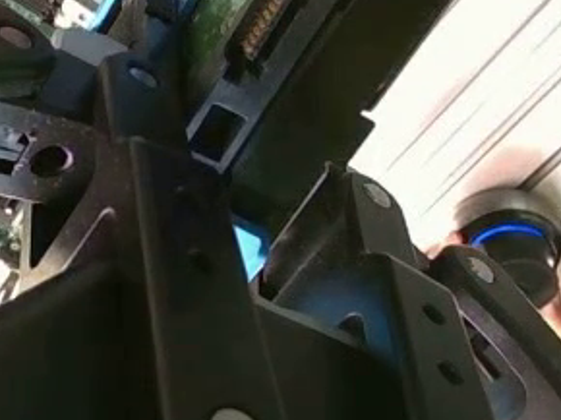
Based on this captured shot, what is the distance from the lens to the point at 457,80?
1.528 ft

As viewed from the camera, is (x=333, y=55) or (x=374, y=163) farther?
(x=374, y=163)

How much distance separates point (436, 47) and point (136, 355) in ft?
1.336

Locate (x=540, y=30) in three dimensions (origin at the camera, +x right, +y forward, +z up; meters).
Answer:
(0.145, 0.447, 0.102)

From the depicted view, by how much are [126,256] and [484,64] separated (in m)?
0.409

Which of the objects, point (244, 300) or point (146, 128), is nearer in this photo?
point (244, 300)

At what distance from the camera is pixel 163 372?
0.070 metres

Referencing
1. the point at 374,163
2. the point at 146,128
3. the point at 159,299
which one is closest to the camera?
the point at 159,299

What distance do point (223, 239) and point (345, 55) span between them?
45 millimetres

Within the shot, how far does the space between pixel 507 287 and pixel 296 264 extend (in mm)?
33

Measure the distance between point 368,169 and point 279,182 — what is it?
375 millimetres

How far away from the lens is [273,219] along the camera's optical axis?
13.5 centimetres

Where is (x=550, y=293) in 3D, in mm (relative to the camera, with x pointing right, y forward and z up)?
(159, 491, -48)

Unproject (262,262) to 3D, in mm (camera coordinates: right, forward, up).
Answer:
(-3, 133, -9)

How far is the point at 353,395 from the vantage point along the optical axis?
3.58 inches

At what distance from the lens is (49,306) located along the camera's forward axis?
0.076 meters

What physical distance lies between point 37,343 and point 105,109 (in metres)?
0.043

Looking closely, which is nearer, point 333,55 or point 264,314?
point 264,314

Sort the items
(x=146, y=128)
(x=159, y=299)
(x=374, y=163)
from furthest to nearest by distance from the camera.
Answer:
1. (x=374, y=163)
2. (x=146, y=128)
3. (x=159, y=299)

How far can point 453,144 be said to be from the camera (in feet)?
1.610

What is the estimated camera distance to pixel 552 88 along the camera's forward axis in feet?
1.535

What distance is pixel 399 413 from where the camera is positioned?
87 millimetres

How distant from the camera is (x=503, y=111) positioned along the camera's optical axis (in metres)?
0.478
